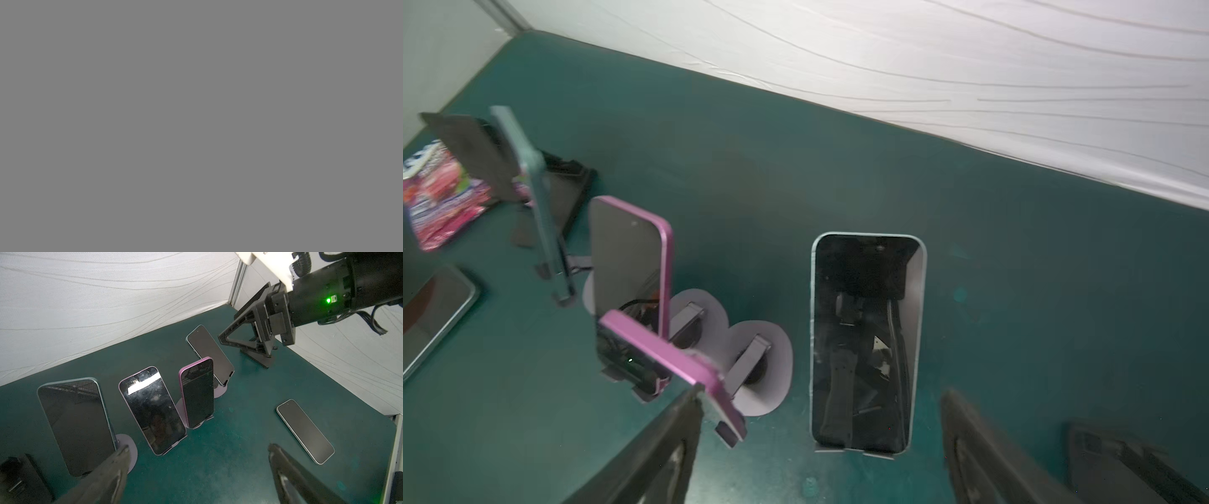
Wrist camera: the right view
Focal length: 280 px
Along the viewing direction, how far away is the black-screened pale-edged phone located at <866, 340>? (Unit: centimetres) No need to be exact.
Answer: 19
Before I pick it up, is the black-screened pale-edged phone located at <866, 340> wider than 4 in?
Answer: No
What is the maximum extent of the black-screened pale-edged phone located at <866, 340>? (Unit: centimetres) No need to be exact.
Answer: 15
